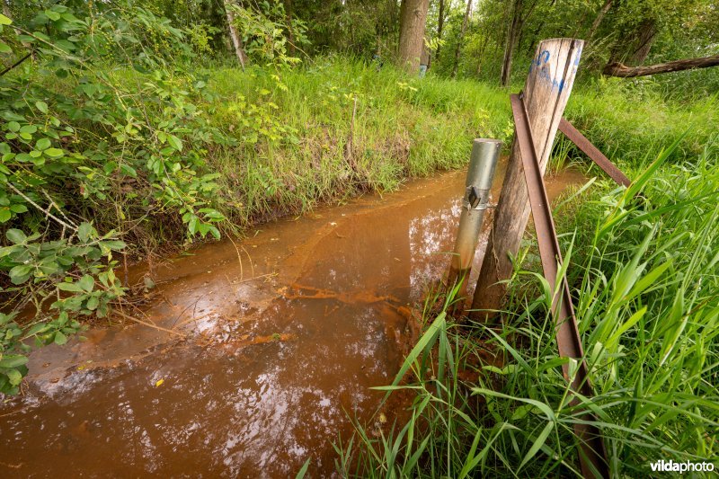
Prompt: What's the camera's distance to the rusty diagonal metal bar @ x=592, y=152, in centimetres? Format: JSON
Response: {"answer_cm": 160.0}

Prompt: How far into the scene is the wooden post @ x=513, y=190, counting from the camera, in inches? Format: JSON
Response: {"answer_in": 58.5}

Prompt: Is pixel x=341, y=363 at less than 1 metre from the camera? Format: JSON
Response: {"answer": false}

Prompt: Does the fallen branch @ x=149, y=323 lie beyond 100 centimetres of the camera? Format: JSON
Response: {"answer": true}

